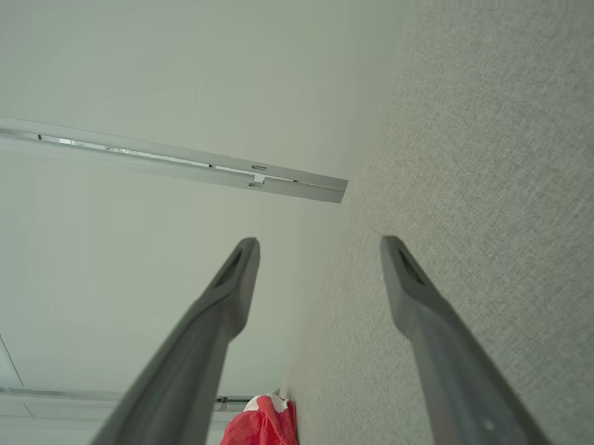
If I'm looking through this camera, how far away is the surface at column 341, row 413?
31.9 centimetres
From the camera, how far is the garment at column 263, row 423?
50.7 centimetres
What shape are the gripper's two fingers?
They are long and narrow, with rounded tips.
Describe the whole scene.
Two dark grey gripper fingers reach in from the bottom of a tilted view. A speckled grey surface fills the right side, while pale smooth panels with a slotted metallic strip fill the left. Some bright red and white fabric is bunched up near the bottom edge.
Distance of the surface at column 296, row 224 from the lens?
87.4 centimetres
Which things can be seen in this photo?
Two grey gripper fingers, a speckled grey surface, pale smooth panels with a metallic strip, and some red and white fabric are in view.
